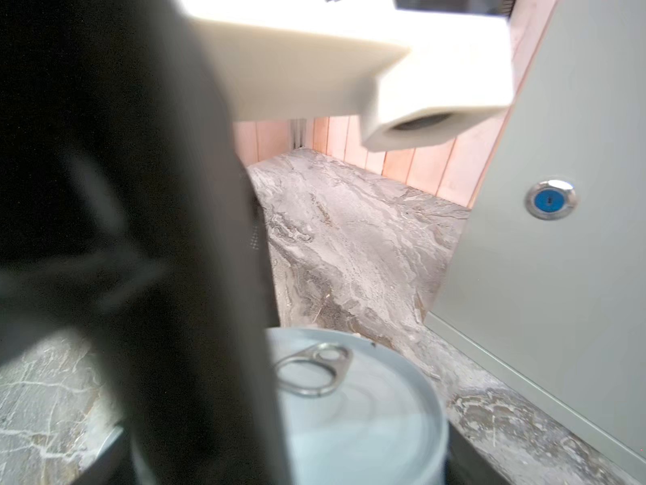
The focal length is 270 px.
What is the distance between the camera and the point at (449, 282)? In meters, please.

Approx. 0.294 m

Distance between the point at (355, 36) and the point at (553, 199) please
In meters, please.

Approx. 0.212 m

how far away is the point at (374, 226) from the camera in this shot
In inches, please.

Approx. 19.5 in

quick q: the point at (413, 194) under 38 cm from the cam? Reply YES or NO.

NO

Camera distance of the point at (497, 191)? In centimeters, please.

Approx. 23.3 cm

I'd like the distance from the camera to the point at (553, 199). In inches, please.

Approx. 8.3 in

